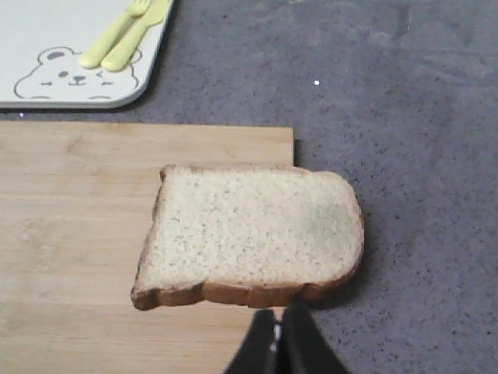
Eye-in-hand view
> vertically in the picture, does the wooden cutting board at (50, 200) go down or up to reach the tray at (18, 28)?
A: down
B: up
B
> Does the bread measure over 9.1 cm across?
A: Yes
B: No
A
> From the camera's view, does the wooden cutting board at (50, 200) sit to the right or to the left of the bread?
A: right
B: left
B
> Would getting the tray at (18, 28) to the wooden cutting board at (50, 200) involve moving it closer to the camera or farther from the camera?
A: closer
B: farther
A
> Toward the bread in the image: is the tray at (18, 28) moved up or down?
A: up
B: down
B
> If the bread is the reference, is the tray at (18, 28) closer to the camera or farther away?
A: farther
B: closer
A
> With the bread as the goal, is the required motion of the tray at (18, 28) to the left or to the right in the image?
A: right
B: left
A
